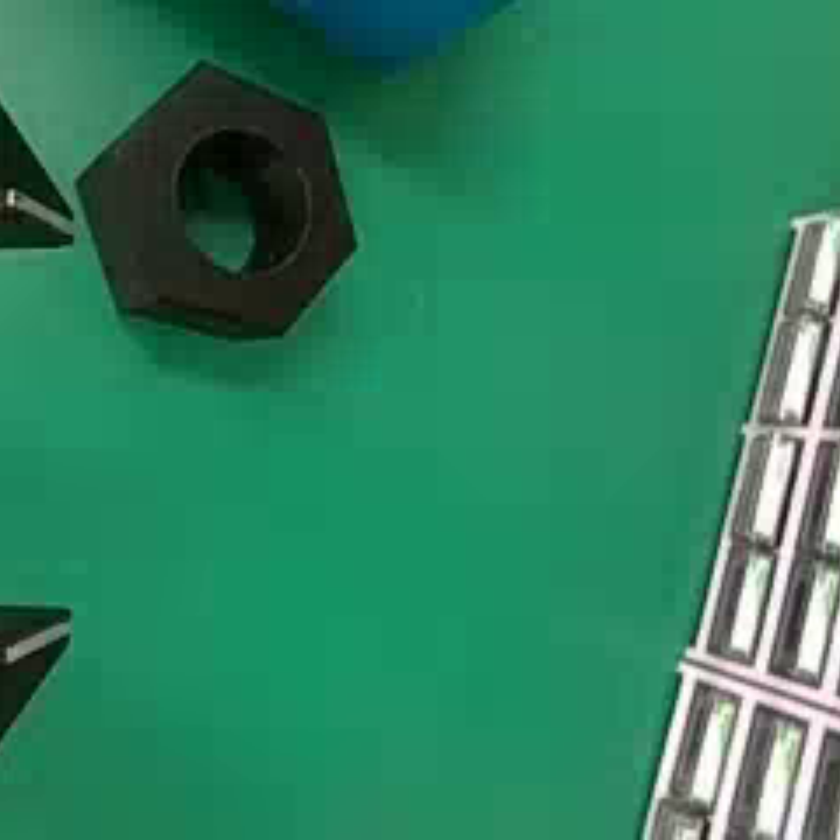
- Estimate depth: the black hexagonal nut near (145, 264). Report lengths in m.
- 0.252 m
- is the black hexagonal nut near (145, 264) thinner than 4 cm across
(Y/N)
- N
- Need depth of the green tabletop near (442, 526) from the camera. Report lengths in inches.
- 15.3 in
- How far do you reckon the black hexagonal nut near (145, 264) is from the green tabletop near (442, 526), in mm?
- 202 mm
